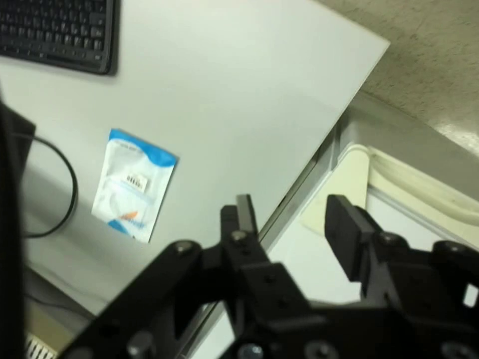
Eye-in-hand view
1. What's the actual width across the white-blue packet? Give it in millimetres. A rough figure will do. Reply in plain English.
The width of the white-blue packet is 108 mm.
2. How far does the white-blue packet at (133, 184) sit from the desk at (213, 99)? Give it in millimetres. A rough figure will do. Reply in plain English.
A straight line from the desk to the white-blue packet would be 186 mm long.
